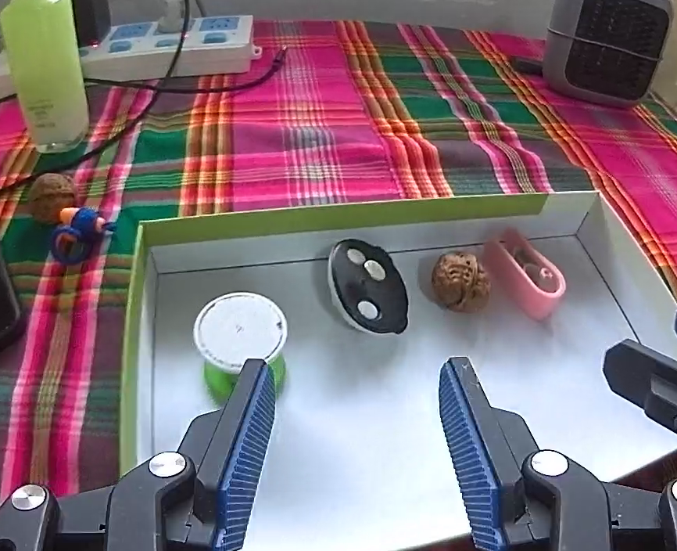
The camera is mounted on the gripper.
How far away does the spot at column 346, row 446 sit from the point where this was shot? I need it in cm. About 17.8 cm.
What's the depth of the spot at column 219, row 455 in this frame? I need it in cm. About 8.4 cm.
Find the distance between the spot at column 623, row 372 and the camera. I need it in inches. About 5.2 in.
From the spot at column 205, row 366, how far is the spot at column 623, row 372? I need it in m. About 0.156 m.
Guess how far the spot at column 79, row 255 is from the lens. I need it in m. About 0.227 m.
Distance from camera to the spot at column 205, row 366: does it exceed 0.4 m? No.
